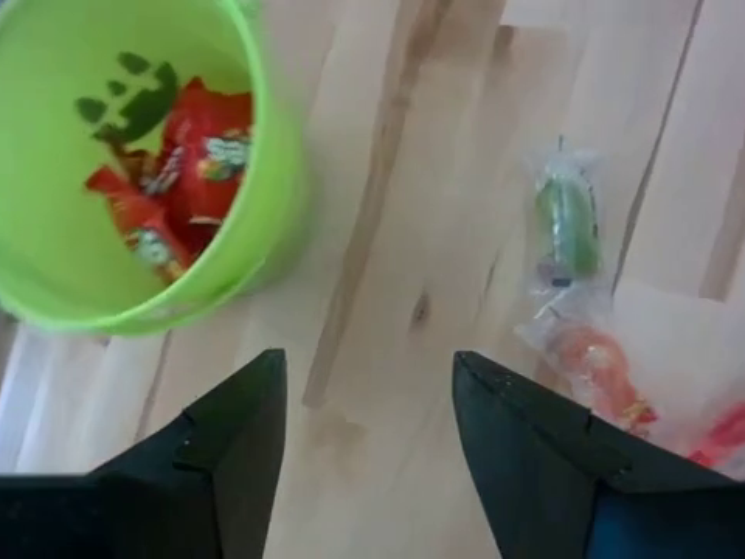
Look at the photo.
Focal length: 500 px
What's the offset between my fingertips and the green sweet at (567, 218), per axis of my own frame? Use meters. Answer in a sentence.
The arm brings its fingertips to the green sweet at (567, 218) by translating the gripper 0.106 meters right, 0.003 meters up and 0.142 meters forward.
